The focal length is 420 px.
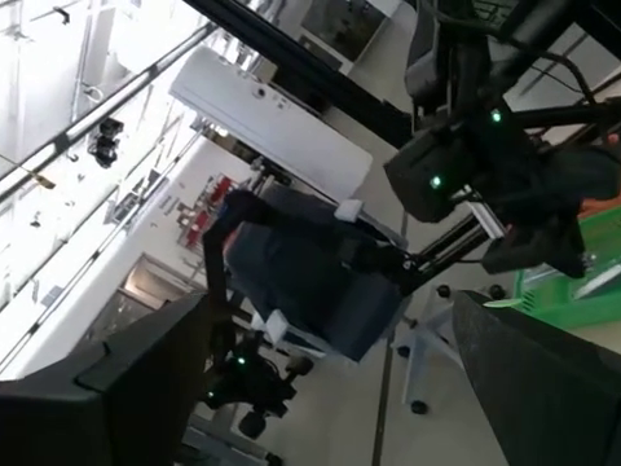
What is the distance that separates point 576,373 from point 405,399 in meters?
2.111

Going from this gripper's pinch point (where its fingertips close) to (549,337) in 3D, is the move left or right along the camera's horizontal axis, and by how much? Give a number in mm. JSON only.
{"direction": "right", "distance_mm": 38}

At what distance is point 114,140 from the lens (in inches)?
183.36

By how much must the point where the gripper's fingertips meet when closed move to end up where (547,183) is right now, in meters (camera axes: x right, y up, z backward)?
(0.208, 0.064, -0.277)

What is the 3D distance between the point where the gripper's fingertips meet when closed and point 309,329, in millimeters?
1891

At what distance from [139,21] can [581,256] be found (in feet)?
14.029

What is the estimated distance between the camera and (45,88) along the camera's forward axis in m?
3.448

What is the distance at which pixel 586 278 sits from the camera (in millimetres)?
511

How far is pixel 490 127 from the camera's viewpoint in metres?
0.376

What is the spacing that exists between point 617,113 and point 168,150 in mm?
4924

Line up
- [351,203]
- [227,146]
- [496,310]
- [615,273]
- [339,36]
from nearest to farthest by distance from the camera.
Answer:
[496,310] < [615,273] < [351,203] < [339,36] < [227,146]

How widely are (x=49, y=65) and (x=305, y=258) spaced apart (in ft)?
9.663

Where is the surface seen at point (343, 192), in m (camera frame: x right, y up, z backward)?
(0.358, 0.448, -4.662)

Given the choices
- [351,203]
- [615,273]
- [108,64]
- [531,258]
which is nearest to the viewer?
[531,258]

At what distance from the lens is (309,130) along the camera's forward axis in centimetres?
456.7

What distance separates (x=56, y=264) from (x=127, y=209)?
39.54 inches

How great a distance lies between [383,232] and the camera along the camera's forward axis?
191.6cm

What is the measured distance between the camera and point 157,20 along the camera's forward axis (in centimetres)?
376.6

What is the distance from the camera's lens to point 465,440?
163.0cm

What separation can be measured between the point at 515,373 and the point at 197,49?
190.35 inches

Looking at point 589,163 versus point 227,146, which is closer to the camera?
point 589,163

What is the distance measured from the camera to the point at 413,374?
6.607 feet

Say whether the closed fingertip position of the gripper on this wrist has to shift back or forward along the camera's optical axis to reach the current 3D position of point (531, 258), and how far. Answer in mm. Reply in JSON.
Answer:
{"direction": "forward", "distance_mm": 262}

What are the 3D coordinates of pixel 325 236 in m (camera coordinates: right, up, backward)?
(0.029, -0.007, -0.845)

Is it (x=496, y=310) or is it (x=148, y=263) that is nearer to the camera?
(x=496, y=310)

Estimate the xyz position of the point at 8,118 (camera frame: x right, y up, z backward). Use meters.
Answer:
(-2.399, 0.909, -3.213)

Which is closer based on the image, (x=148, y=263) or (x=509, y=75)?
(x=509, y=75)
